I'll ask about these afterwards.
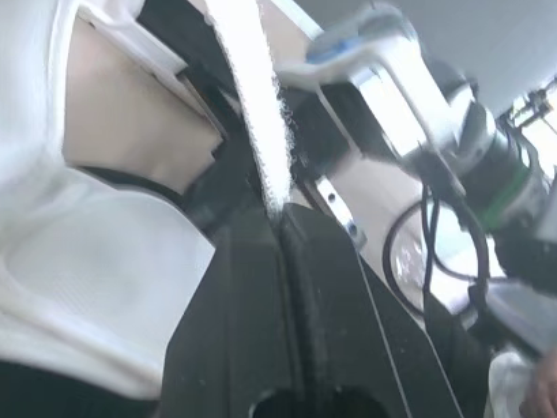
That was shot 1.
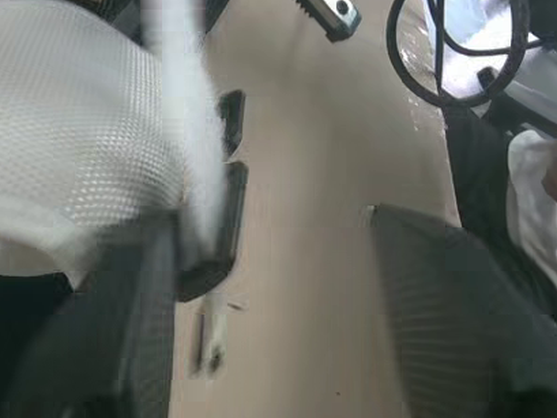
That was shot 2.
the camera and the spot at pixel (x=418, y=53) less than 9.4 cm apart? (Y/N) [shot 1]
N.

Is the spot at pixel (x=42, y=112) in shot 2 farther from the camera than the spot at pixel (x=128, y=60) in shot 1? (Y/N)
N.

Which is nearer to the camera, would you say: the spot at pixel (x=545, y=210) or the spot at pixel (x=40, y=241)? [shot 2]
The spot at pixel (x=40, y=241).

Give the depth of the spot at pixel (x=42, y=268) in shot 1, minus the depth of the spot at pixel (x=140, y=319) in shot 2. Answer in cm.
6.4 cm.

